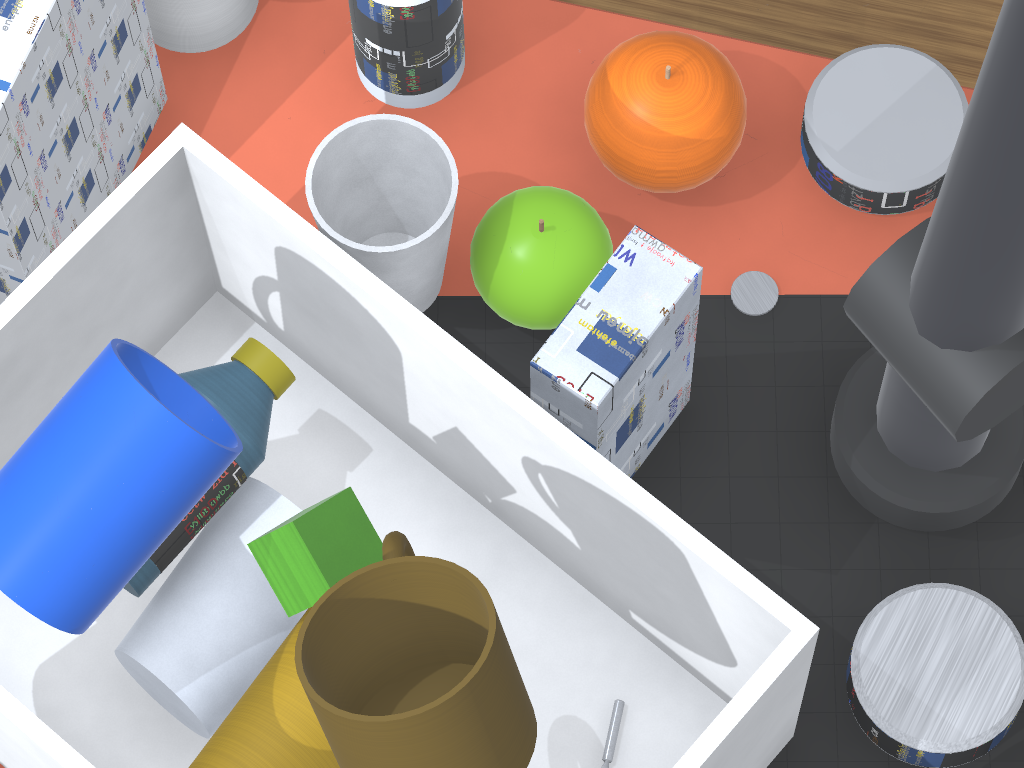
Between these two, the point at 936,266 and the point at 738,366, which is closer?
the point at 936,266

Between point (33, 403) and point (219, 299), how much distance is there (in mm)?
138

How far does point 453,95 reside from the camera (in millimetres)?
1719

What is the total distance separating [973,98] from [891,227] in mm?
371

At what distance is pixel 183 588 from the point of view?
153.7cm

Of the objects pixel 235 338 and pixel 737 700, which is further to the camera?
pixel 235 338

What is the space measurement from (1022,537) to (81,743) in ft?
1.553

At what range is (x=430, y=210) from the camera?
1646 mm

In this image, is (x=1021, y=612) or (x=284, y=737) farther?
(x=1021, y=612)

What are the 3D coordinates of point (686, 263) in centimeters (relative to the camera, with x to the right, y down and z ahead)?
(8.0, -5.5, 150.0)

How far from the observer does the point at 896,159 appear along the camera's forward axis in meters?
1.663

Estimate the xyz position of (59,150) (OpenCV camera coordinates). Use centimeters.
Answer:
(-21.8, -11.2, 157.5)

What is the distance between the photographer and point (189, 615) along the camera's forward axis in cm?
152.8

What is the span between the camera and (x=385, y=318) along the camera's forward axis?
1501 millimetres

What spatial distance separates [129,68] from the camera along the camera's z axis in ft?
5.370

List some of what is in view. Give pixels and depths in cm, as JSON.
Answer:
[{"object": "box", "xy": [624, 352], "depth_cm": 148.3}, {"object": "mug", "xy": [408, 662], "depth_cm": 146.7}]

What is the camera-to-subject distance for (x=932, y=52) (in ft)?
6.797

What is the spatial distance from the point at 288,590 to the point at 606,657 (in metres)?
0.183
